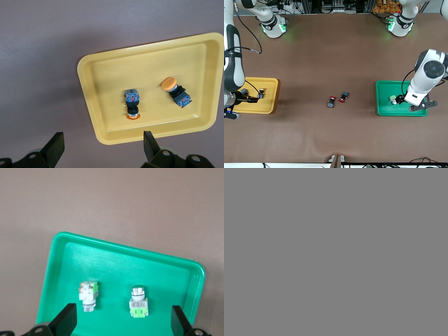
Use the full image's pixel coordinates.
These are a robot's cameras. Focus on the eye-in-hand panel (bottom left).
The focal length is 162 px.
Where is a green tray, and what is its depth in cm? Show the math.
Location: (69, 245)
Endpoints: (43, 284), (194, 319)
Span in pixels = √((194 − 43)² + (319 − 284)²) = 155 px
Actual span ≈ 33.7 cm
Depth = focal length × actual span / span in pixels = 162 × 33.7 / 155 = 35.2 cm
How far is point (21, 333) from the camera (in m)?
0.397
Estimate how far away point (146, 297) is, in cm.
36.0
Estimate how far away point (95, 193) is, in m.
0.367
